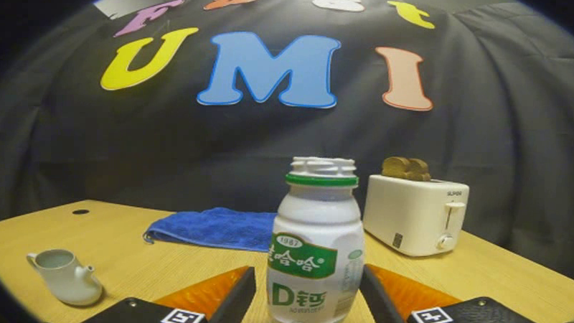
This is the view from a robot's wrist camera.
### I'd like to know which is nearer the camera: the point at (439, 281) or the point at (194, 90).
the point at (439, 281)

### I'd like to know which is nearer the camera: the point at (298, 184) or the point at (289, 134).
the point at (298, 184)

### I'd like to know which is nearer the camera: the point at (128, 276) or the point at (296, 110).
the point at (128, 276)

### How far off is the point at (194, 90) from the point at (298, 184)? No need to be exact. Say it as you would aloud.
twenty-two inches

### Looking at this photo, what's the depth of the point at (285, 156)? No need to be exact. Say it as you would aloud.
twenty-two inches

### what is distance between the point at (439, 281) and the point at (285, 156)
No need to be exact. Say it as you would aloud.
nineteen inches

